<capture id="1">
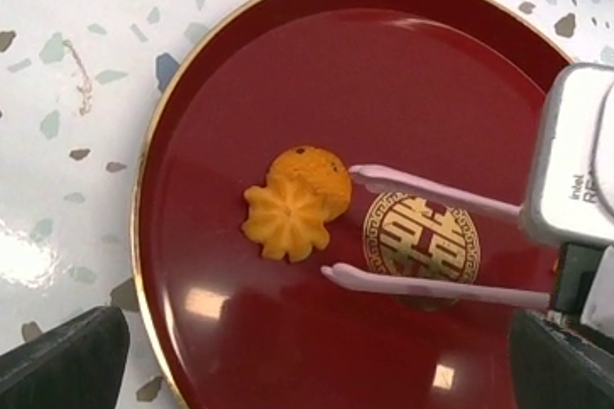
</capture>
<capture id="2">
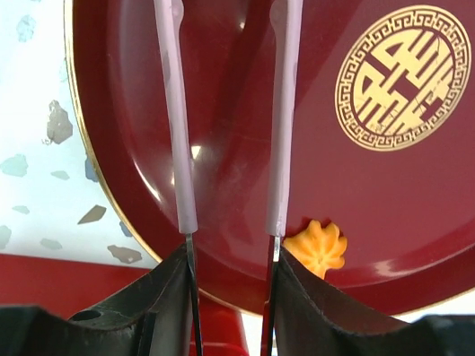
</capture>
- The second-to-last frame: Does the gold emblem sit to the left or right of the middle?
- right
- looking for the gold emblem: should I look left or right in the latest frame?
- right
